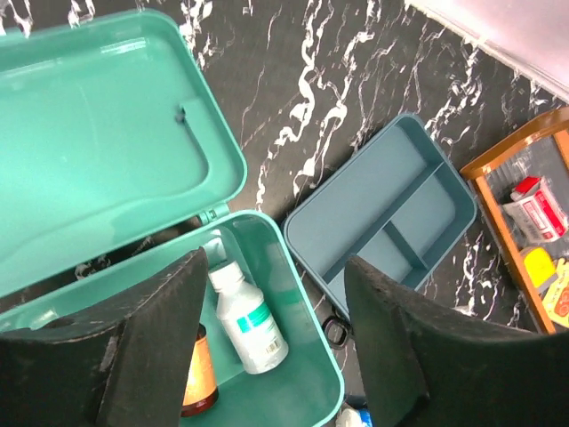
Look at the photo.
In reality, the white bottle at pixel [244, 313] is 4.2 cm wide.
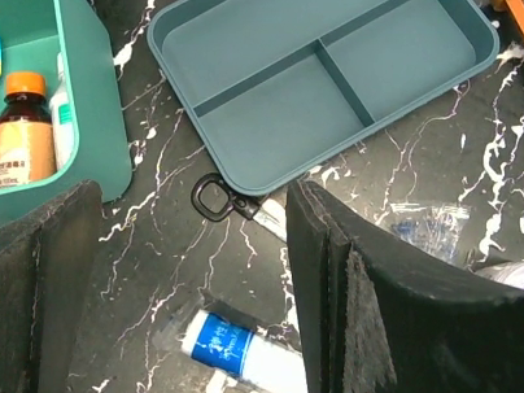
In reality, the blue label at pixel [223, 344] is 3.2 cm wide.
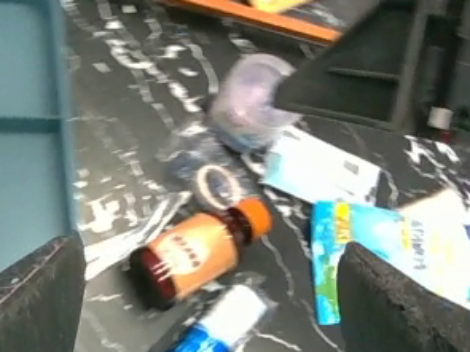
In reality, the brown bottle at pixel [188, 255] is 4.3 cm wide.
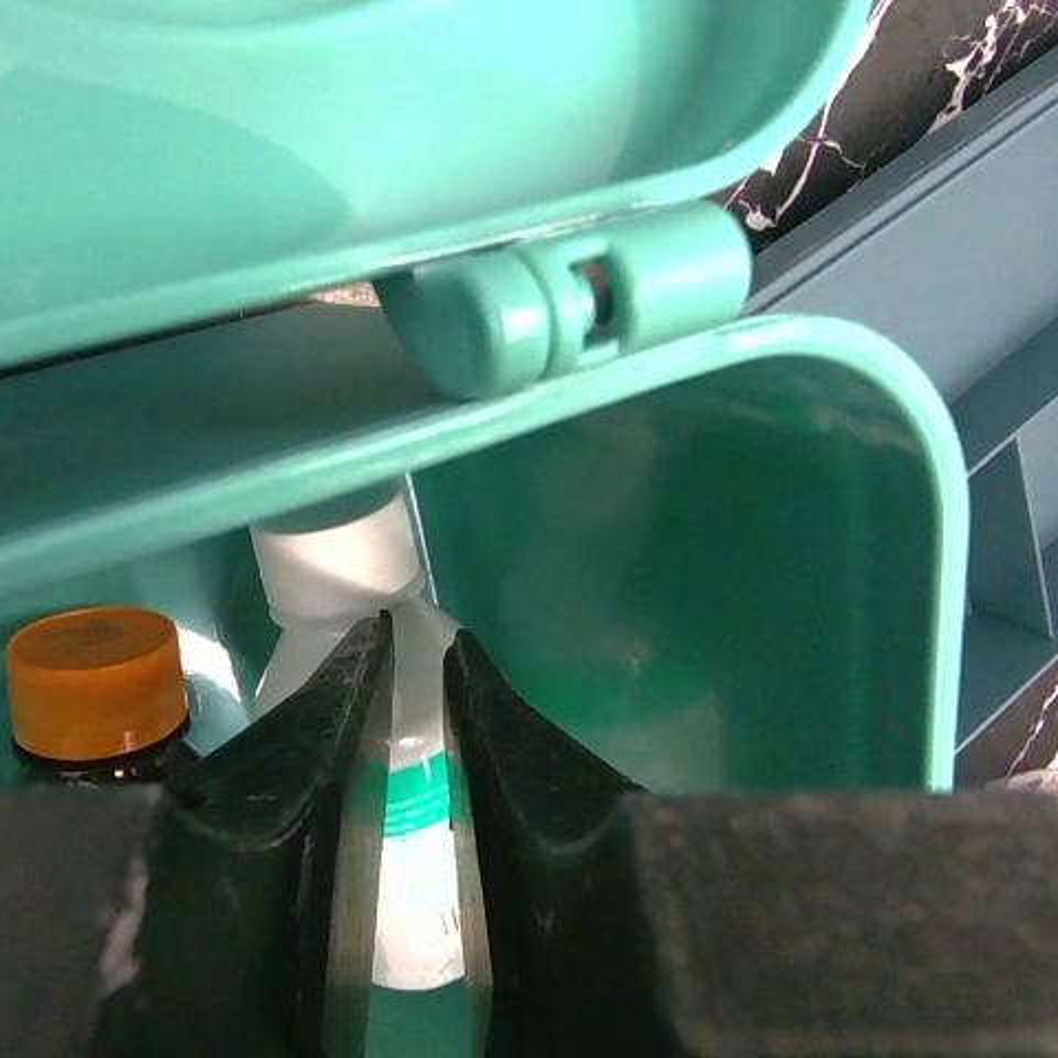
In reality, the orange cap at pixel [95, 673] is 2.6 cm wide.
